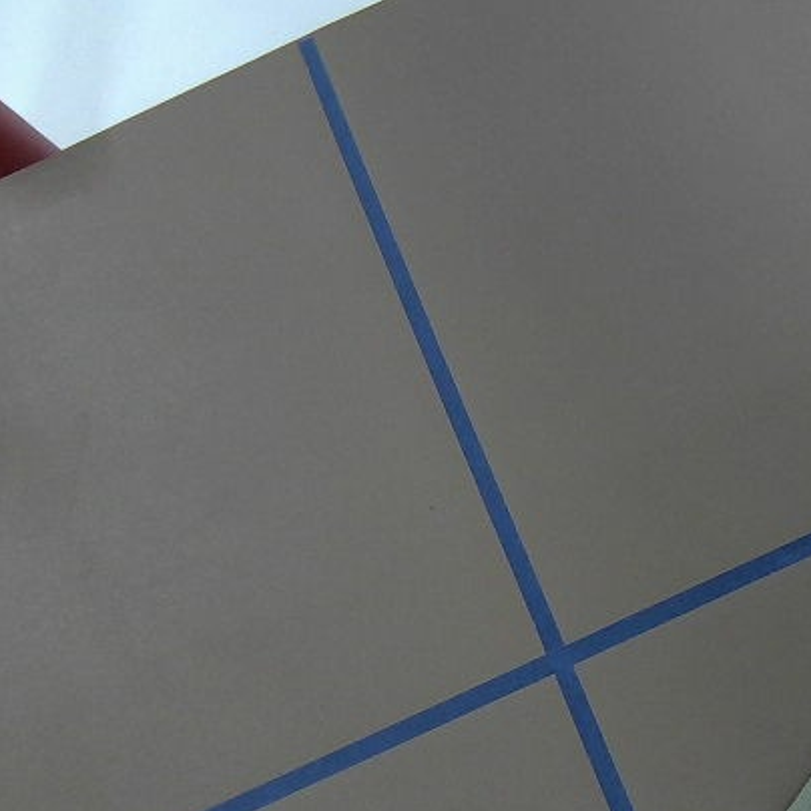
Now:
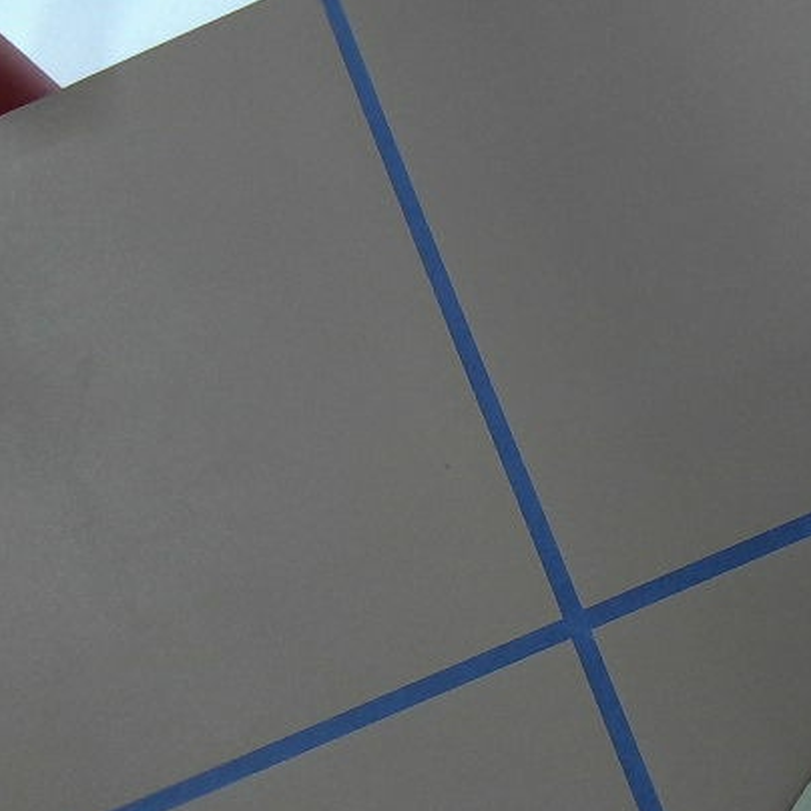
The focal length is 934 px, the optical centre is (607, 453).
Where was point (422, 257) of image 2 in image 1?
[405, 307]
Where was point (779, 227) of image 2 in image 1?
[747, 270]
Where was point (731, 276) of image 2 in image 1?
[702, 318]
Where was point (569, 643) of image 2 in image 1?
[552, 678]
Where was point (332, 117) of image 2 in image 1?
[317, 174]
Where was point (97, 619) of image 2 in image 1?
[96, 665]
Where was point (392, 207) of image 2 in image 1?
[376, 260]
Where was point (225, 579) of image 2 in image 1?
[220, 623]
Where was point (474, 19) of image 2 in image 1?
[452, 77]
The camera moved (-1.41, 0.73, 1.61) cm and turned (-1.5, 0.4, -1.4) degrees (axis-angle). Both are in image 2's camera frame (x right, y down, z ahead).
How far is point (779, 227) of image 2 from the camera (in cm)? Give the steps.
Match in image 1: (747, 270)
Lens distortion: small
Corrected for the turn = (747, 270) rotated by (1.5, -0.4, 1.4) degrees = (746, 248)
Shift in x = 746 − 779 = -33 px
Pixels from centre = 746 − 607 = 139 px
Depth = (focal length × move right − pixels from centre × move ahead) / shift = (934 × (-1.41) − 139 × 1.61) / (-33) = (-1316.94 − 223.79) / (-33) = -1540.73 / (-33) = 46.7 cm
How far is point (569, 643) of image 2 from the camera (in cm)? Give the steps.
Match in image 1: (552, 678)
Lens distortion: small
Corrected for the turn = (552, 678) rotated by (1.5, -0.4, 1.4) degrees = (541, 651)
Shift in x = 541 − 569 = -28 px
Pixels from centre = 541 − 607 = -66 px
Depth = (focal length × move right − pixels from centre × move ahead) / shift = (934 × (-1.41) − (-66) × 1.61) / (-28) = (-1316.94 − (-106.26)) / (-28) = -1210.68 / (-28) = 43.2 cm
